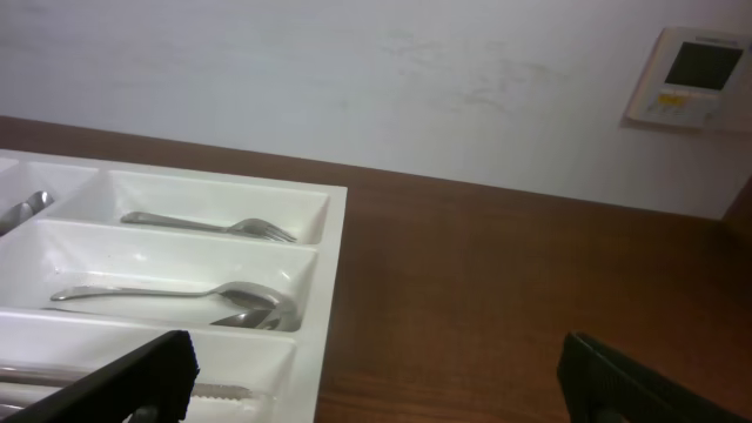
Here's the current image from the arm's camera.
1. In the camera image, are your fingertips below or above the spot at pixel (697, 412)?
Above.
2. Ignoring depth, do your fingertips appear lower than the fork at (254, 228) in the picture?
Yes.
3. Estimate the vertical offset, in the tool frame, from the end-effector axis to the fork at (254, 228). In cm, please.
Down by 12.2 centimetres.
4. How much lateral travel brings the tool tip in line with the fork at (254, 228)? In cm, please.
Left by 13.2 centimetres.
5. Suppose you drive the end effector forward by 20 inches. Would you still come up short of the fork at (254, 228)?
No.
